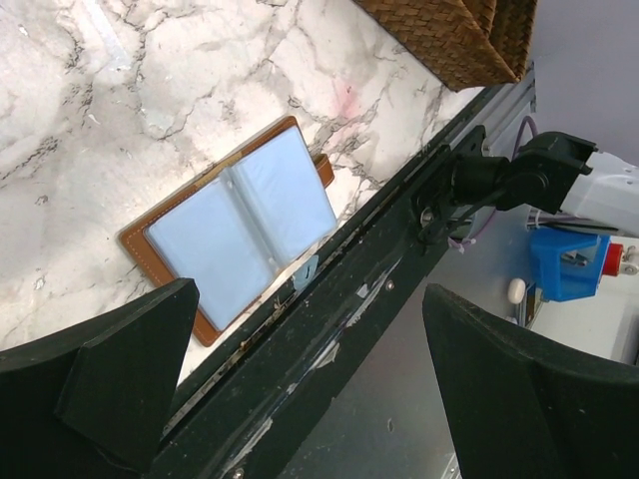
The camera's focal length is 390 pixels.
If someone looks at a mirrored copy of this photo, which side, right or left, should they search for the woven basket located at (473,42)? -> Left.
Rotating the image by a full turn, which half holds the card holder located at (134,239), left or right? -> Left.
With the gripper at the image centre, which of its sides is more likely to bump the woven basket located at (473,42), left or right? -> Right.
